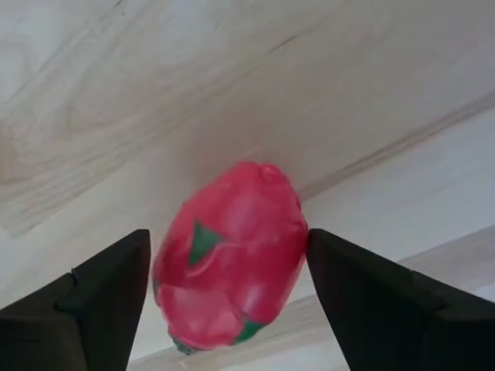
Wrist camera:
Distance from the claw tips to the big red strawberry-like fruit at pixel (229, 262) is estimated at 1.2 centimeters.
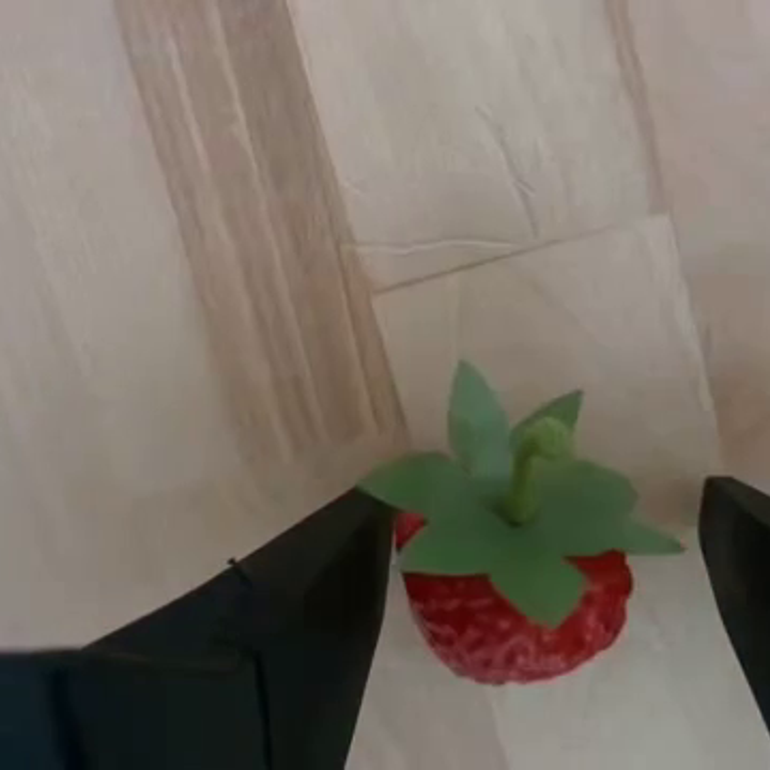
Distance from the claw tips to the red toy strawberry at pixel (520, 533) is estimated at 2.0 centimeters.
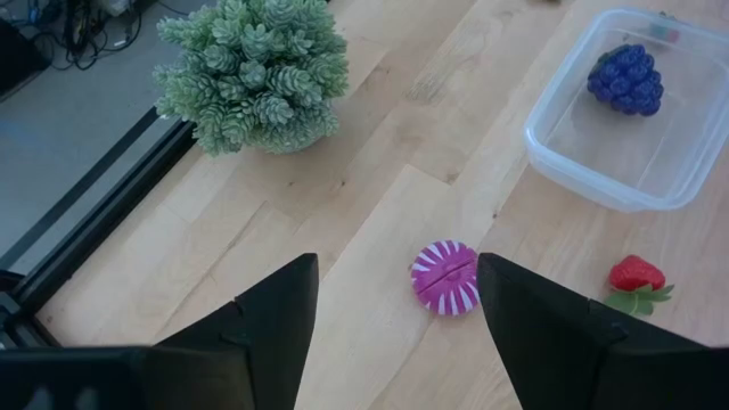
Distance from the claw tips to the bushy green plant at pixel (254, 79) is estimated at 19.8 centimeters.
